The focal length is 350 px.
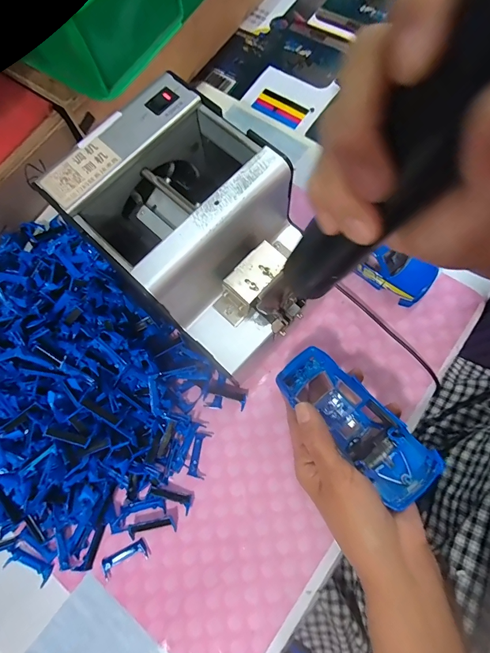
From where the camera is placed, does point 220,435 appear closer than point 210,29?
Yes

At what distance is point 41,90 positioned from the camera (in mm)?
325

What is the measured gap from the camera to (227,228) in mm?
223

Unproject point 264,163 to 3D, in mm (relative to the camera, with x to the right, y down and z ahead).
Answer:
(13, -103, 224)

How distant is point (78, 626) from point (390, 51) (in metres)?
0.41

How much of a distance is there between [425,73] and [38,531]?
388mm

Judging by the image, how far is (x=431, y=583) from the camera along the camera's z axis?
0.23 metres

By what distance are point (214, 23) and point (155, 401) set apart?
1.394ft

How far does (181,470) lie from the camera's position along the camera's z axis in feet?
1.03

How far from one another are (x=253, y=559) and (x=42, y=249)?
345mm

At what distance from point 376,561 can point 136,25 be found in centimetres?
44.8

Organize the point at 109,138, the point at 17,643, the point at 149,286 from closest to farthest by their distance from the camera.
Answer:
the point at 149,286, the point at 109,138, the point at 17,643

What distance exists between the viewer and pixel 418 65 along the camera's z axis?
9.6cm

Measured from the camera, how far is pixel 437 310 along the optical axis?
1.135 ft

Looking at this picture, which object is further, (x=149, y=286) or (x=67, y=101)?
(x=67, y=101)

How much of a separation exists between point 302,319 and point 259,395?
82 mm

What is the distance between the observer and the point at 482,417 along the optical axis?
408 mm

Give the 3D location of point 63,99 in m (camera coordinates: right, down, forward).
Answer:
(-0.162, -0.203, 0.317)

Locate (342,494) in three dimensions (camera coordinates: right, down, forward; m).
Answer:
(0.067, 0.115, 0.243)

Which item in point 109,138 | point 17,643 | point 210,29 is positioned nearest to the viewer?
point 109,138

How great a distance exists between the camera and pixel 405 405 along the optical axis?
32.8 cm

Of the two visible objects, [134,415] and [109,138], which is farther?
[134,415]

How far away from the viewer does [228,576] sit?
0.29 m
